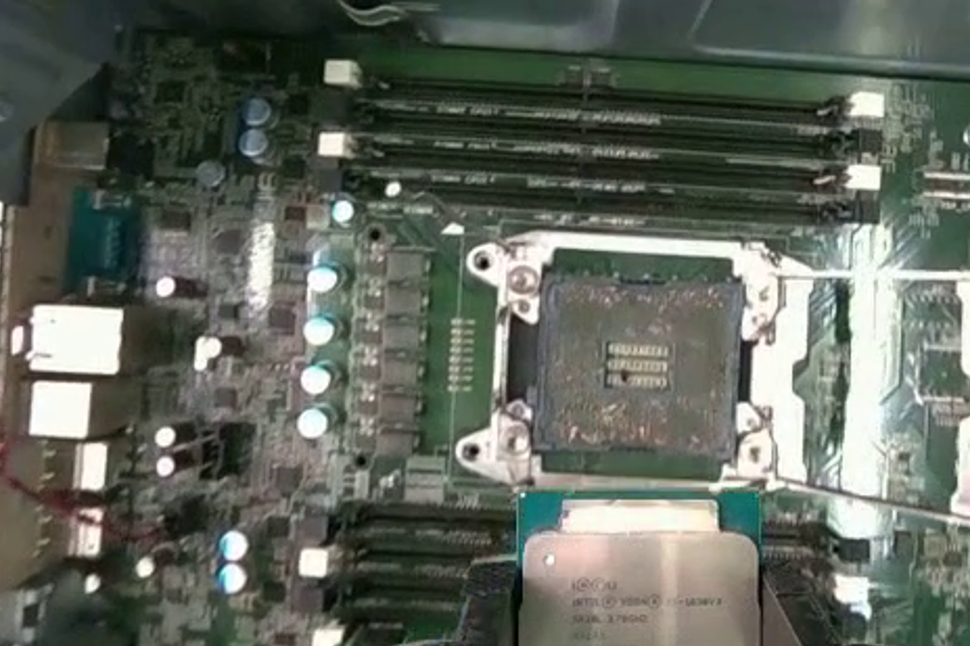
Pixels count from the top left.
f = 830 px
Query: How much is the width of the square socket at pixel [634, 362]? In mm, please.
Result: 58mm
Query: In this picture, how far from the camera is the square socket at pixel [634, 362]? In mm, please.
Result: 243mm
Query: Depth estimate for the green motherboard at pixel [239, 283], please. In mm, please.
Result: 242mm
